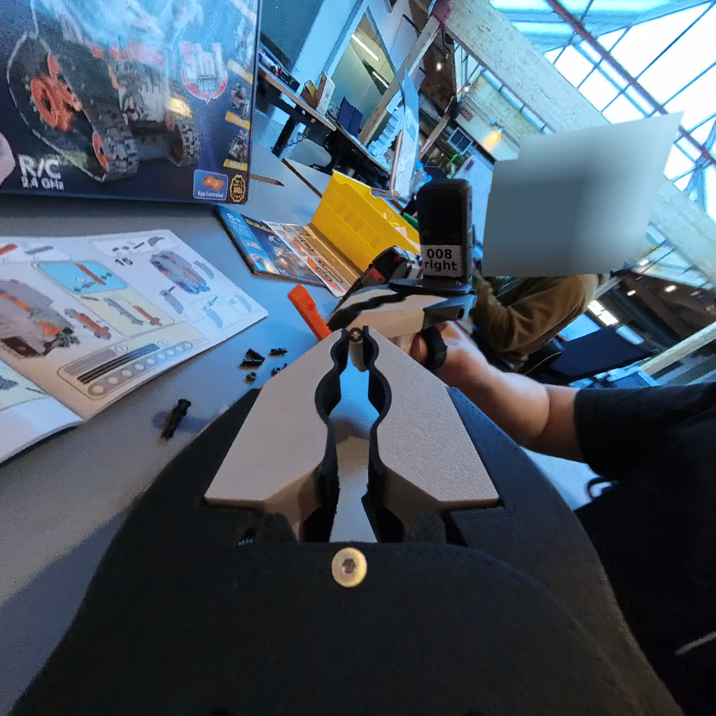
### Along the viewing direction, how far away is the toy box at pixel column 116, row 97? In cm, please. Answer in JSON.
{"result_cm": 21.9}

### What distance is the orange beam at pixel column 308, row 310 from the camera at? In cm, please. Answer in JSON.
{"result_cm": 15.4}

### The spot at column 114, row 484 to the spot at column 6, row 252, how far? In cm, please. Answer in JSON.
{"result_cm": 15.5}

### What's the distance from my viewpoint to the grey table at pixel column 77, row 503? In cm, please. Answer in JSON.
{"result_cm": 13.1}

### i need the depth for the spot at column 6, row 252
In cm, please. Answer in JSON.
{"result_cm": 17.6}

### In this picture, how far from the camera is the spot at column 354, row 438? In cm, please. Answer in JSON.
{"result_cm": 26.8}

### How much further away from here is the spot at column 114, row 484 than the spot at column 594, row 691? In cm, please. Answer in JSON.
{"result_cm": 10.5}

